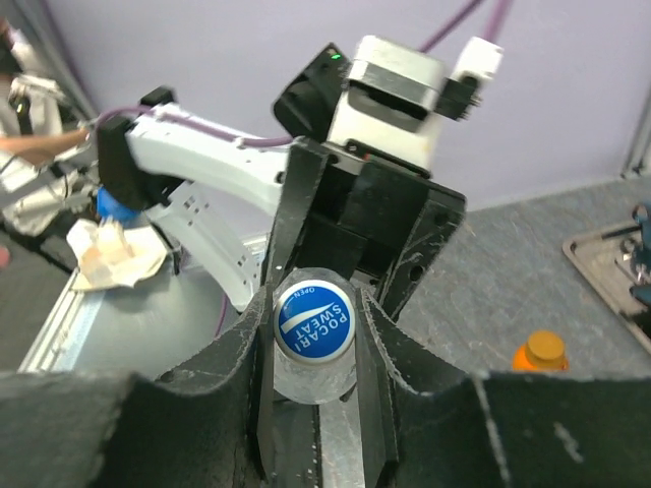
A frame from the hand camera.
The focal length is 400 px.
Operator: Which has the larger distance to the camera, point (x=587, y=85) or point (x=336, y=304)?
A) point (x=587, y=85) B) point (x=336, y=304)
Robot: A)
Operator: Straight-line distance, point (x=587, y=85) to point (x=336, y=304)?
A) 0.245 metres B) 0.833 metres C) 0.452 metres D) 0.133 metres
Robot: B)
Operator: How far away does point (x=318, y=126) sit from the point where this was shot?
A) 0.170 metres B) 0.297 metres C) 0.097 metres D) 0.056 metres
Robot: B)
